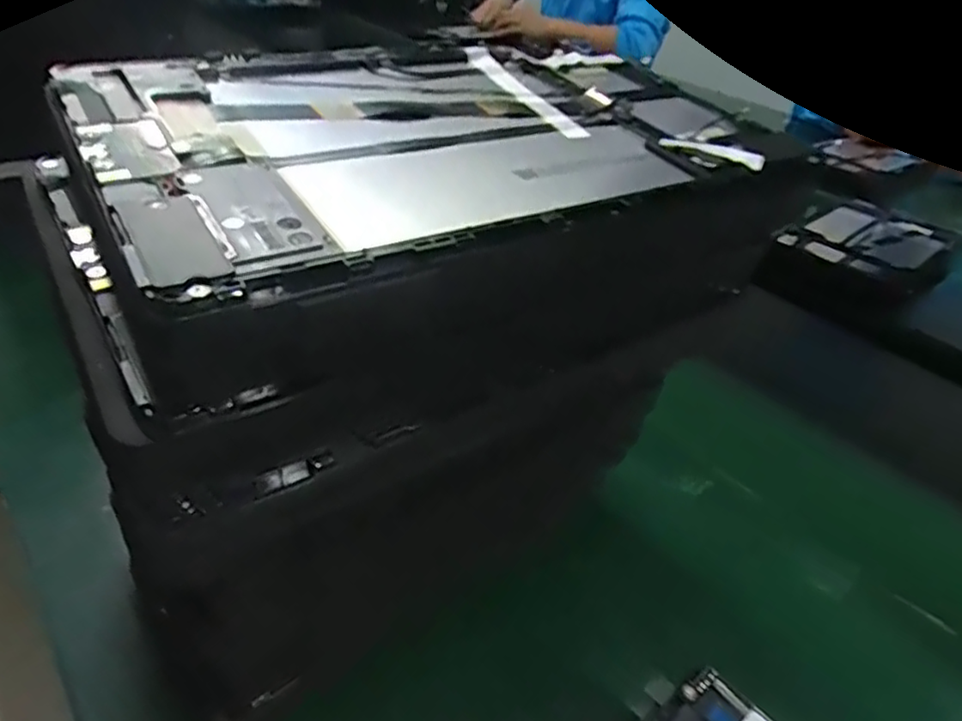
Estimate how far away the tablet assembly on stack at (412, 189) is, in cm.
22.9
